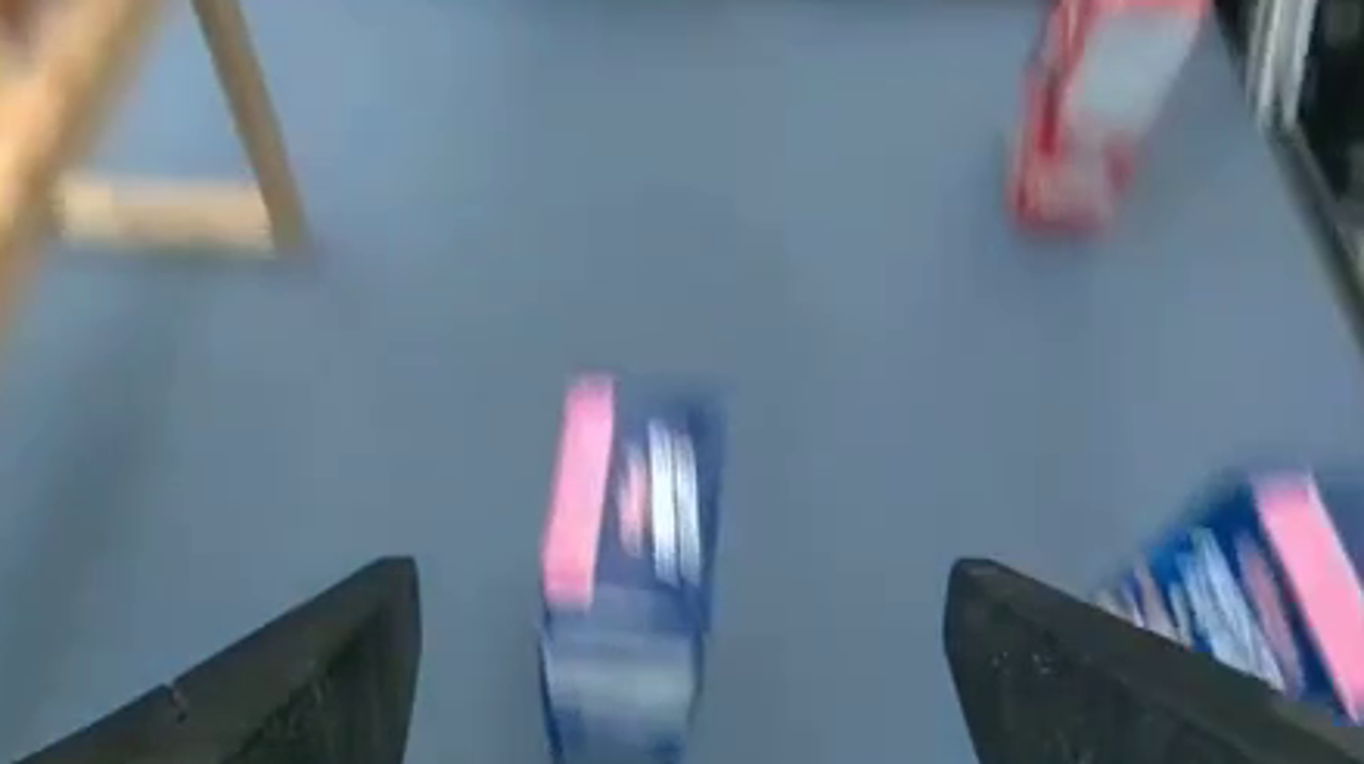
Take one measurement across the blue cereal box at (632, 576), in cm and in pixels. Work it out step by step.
Real size: about 3.9 cm
Opposite edges: (542, 570), (709, 582)
Size in the image = sqrt((709 - 542)^2 + (582 - 570)^2) = 167 px
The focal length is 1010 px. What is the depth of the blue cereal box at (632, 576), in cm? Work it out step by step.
Distance = focal length * real size / size in the image = 1010 * 3.9 / 167 = 23.6 cm
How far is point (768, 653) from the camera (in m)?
0.35
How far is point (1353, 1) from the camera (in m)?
0.57
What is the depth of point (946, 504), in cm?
39.0
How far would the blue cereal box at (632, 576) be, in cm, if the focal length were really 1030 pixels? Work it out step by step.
Distance = focal length * real size / size in the image = 1030 * 3.9 / 167 = 24.1 cm
